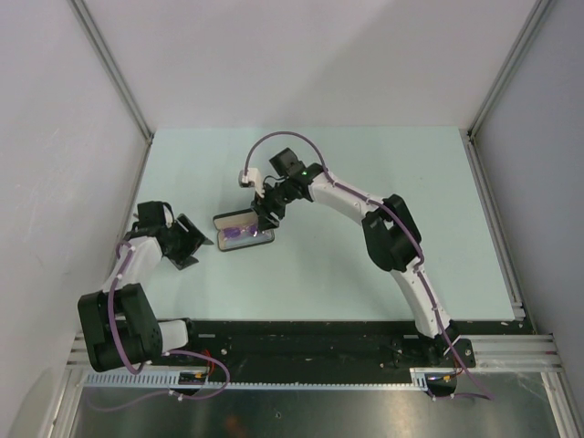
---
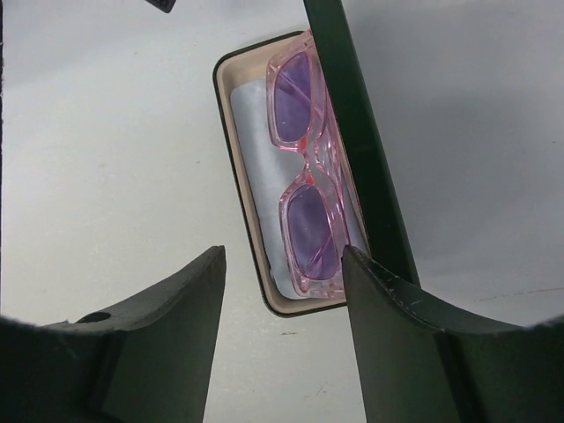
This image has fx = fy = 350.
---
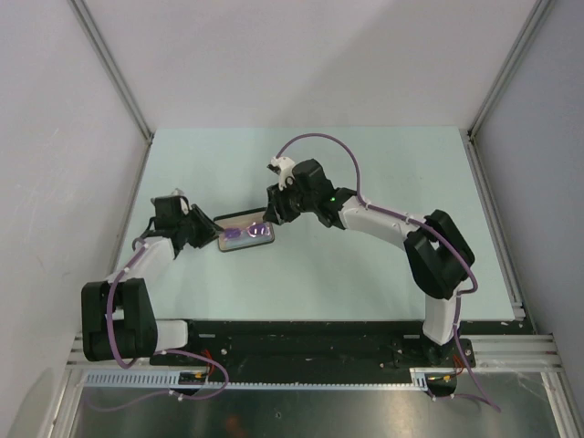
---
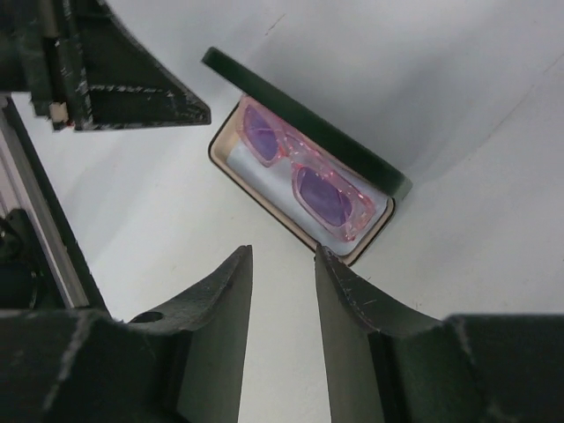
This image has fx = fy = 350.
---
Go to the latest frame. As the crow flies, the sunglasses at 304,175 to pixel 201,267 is 5.3 in.
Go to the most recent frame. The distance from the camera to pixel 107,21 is 7.8 in.
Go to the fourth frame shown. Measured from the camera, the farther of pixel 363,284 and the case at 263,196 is the case at 263,196.
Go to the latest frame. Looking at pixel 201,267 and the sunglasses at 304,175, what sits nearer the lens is the sunglasses at 304,175.
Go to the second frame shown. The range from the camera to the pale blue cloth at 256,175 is 8.6 in.
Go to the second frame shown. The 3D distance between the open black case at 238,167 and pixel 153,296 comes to 5.3 in.
